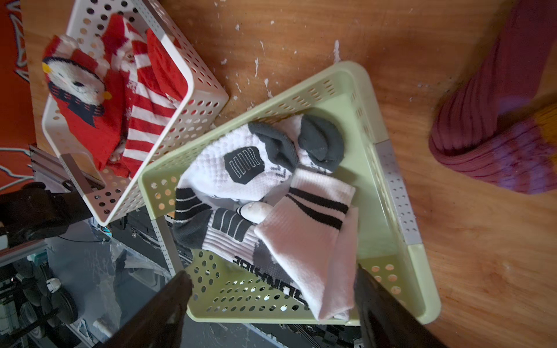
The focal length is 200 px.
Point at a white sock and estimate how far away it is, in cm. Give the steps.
Pixel: (300, 227)
Edge pixels: (255, 228), (334, 250)
Size in pixels = √((334 - 255)² + (250 - 228)²) = 82 px
Real size ≈ 7.9 cm
Depth = focal length × real size / size in pixels = 200 × 7.9 / 82 = 19.3 cm
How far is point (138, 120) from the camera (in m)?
0.278
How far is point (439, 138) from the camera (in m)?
0.190
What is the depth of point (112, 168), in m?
0.350
